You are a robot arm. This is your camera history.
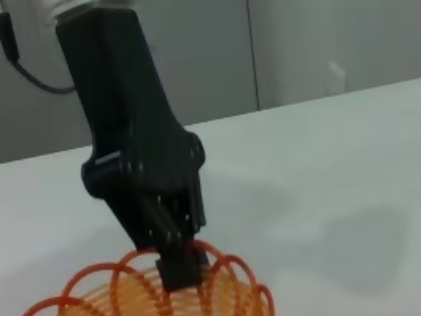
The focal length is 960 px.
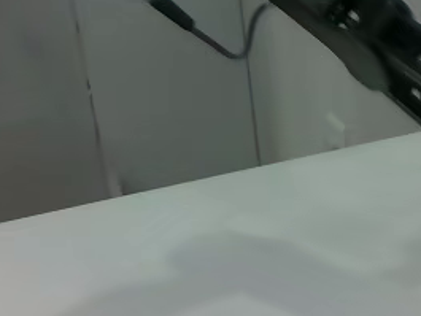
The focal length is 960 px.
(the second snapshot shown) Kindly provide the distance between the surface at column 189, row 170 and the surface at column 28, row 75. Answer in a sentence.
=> The real-world distance between the surface at column 189, row 170 and the surface at column 28, row 75 is approximately 0.406 m.
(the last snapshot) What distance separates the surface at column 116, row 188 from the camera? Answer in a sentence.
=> The surface at column 116, row 188 is at a depth of 2.077 m.
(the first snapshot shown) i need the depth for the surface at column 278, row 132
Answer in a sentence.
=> The z-distance from the camera to the surface at column 278, row 132 is 0.780 m.
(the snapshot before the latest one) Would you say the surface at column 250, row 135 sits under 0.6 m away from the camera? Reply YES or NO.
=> NO
